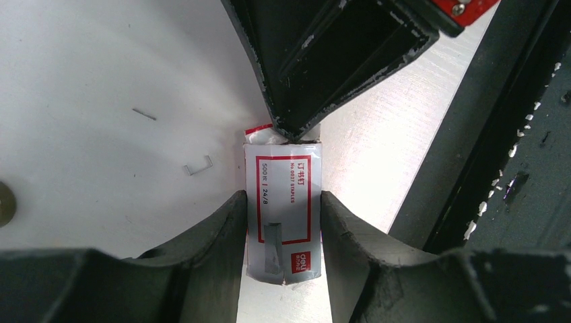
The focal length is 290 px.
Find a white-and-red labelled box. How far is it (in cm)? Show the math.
Pixel: (282, 165)
Edge pixels: (282, 145), (284, 283)
Apparent span = sqrt((284 - 282)^2 + (283 - 145)^2) = 138 px
Real span ≈ 6.6 cm
Depth = focal length * real span / apparent span = 290 * 6.6 / 138 = 13.9 cm
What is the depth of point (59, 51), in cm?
13.9
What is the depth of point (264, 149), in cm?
13.1
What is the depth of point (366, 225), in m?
0.097
